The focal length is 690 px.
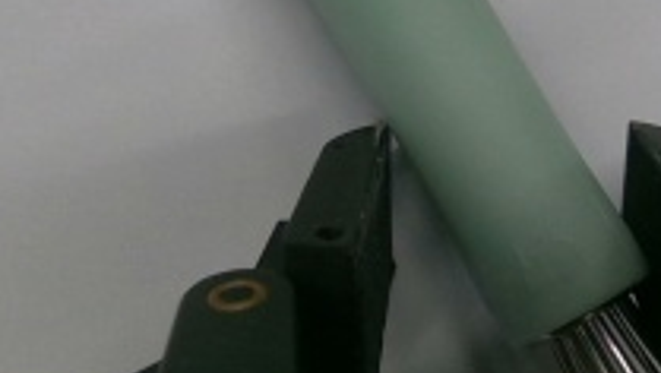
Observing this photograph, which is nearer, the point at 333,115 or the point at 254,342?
the point at 254,342

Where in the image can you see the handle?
[447, 64]

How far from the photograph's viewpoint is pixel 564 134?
0.084 meters

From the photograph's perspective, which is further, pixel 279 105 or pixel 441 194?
pixel 279 105

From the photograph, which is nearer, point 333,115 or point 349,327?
point 349,327

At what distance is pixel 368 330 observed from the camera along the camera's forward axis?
0.077m

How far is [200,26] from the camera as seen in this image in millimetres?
121

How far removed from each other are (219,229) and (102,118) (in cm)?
2.7

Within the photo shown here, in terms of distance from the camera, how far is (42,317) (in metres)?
0.112

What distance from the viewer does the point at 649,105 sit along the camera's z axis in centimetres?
11.7

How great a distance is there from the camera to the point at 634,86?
0.118 meters

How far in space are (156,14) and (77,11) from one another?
1.3cm

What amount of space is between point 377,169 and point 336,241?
18 millimetres

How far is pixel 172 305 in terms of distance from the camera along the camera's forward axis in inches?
4.42

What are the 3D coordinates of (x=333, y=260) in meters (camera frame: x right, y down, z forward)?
(0.001, 0.007, 0.071)

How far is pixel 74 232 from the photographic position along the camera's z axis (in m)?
0.115

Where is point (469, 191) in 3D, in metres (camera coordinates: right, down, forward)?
(0.017, 0.001, 0.082)
